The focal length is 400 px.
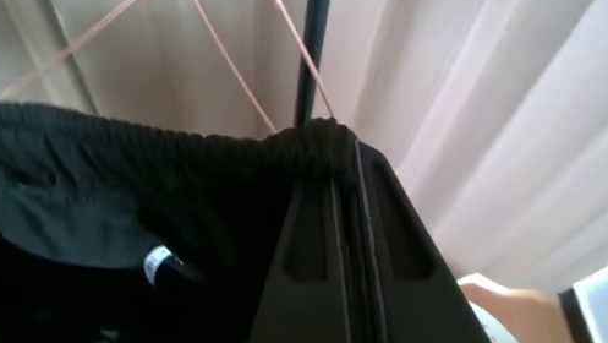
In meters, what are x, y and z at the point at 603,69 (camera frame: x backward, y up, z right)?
(-0.592, 0.157, 0.460)

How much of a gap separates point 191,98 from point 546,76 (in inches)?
23.74

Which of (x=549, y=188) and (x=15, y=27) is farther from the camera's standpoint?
(x=549, y=188)

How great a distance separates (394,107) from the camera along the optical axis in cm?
72.2

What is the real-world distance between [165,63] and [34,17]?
0.643ft

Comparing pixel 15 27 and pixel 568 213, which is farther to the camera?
pixel 568 213

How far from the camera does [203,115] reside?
30.33 inches

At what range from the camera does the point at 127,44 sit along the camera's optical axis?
664 millimetres

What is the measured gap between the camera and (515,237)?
1.056 meters

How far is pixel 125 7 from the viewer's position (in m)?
0.598

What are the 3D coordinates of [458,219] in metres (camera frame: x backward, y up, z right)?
(-0.992, -0.122, 0.390)

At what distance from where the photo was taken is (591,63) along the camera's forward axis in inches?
23.08

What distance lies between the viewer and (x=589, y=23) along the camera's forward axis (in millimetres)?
534

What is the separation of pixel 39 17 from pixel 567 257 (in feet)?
4.552

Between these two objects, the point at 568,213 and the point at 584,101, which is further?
the point at 568,213

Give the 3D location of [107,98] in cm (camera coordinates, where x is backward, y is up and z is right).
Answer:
(-73.4, 13.3, -36.0)

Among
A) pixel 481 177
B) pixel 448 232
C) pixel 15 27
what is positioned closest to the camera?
pixel 15 27

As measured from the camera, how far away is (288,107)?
0.756 meters

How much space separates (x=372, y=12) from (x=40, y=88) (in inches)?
25.14

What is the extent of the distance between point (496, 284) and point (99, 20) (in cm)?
137.1

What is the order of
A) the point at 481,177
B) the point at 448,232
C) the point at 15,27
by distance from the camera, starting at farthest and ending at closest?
the point at 448,232
the point at 481,177
the point at 15,27

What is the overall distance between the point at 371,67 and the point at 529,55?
242mm

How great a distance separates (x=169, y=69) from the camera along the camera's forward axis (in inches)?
27.40
